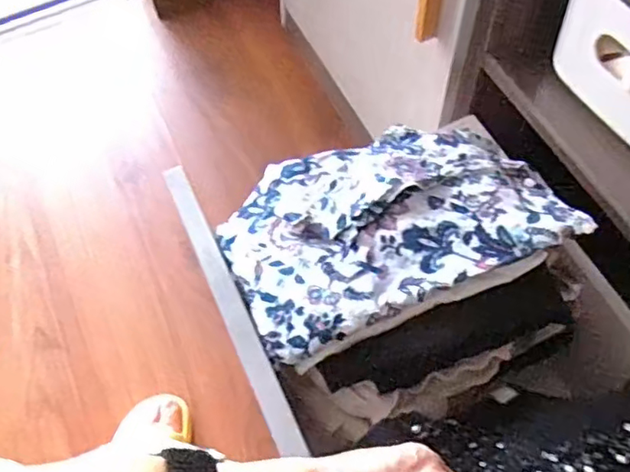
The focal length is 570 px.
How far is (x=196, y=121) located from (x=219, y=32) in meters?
0.198

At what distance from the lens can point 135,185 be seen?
0.974 m

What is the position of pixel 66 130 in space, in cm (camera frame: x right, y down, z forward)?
(-48.2, -20.3, 111.2)

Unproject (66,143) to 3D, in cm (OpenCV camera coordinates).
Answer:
(-46.9, -17.4, 108.5)

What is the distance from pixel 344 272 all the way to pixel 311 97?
2.211 feet

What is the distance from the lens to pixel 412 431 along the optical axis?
40.6 cm

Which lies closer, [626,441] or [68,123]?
[626,441]

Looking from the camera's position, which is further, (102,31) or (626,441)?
(102,31)

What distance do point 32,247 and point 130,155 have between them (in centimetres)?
22.3

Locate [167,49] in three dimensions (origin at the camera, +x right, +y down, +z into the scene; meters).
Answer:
(-0.280, -0.356, 1.093)

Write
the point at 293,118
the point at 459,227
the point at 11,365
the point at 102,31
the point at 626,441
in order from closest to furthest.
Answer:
the point at 626,441 → the point at 459,227 → the point at 11,365 → the point at 293,118 → the point at 102,31

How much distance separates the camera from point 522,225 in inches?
17.63

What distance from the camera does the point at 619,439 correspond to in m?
0.388

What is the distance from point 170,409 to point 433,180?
0.499 m

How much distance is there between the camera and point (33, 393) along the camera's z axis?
827 millimetres

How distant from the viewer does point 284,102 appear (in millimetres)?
1063

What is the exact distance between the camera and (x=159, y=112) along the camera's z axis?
1051 millimetres

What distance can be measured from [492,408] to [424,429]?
84 mm

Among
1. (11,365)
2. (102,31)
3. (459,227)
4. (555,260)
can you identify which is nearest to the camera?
(459,227)

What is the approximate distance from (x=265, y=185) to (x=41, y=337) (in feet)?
1.777

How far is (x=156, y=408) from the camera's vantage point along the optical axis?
76.7cm

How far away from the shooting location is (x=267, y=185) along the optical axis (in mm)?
525

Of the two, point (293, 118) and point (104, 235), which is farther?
point (293, 118)
